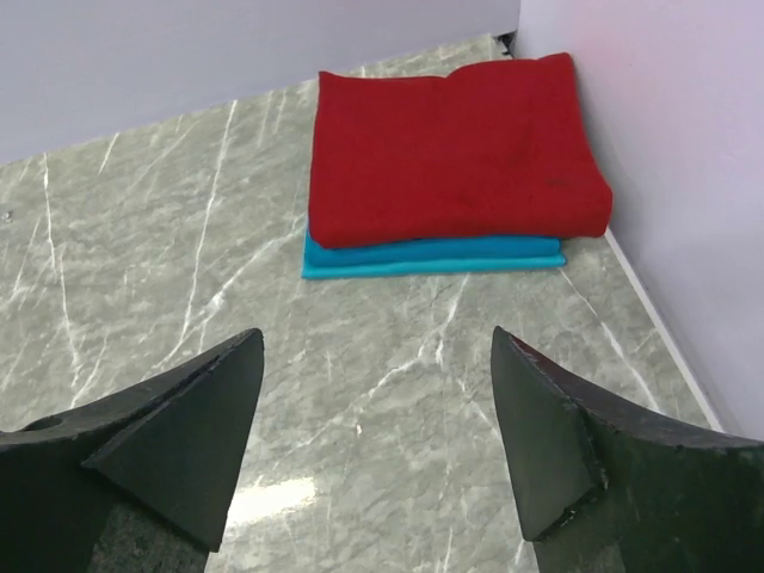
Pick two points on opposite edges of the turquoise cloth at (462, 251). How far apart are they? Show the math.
Actual size ≈ 22.4 cm
Opposite edges: (306, 250), (559, 252)
Size in the image = √((559 − 306)² + (252 − 250)²) = 253 px
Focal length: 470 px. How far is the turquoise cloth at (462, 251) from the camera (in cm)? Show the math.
Depth = focal length × actual size ÷ size in the image = 470 × 22.4 ÷ 253 = 41.6 cm
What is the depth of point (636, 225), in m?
0.42
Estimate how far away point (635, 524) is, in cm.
6.3
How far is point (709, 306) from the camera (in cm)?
35.4
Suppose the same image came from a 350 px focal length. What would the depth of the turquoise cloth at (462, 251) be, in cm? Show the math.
Depth = focal length × actual size ÷ size in the image = 350 × 22.4 ÷ 253 = 31.0 cm
